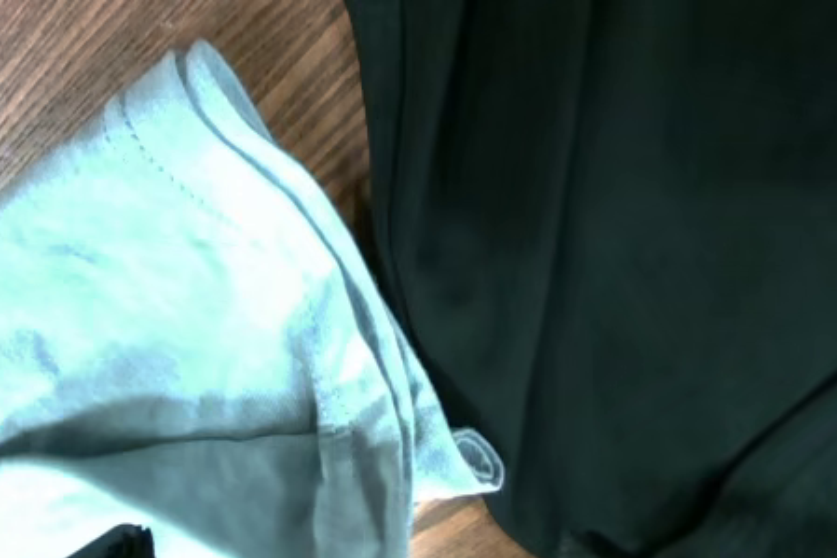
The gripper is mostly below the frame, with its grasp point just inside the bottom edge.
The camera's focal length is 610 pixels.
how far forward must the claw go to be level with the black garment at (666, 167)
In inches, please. 3.5
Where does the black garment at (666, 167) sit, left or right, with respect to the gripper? right
